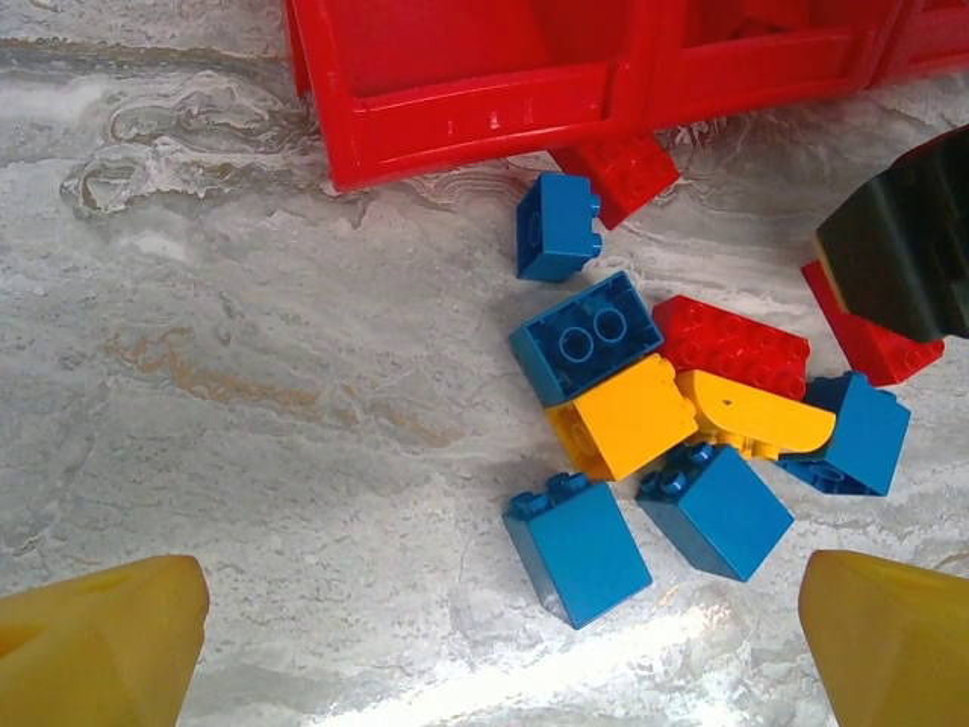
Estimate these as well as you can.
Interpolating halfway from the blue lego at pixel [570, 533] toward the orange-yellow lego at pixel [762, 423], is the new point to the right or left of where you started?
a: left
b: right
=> b
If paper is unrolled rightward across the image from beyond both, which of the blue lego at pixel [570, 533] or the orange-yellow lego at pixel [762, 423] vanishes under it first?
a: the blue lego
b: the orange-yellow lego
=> a
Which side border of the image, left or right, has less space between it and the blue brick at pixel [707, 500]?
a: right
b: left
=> a
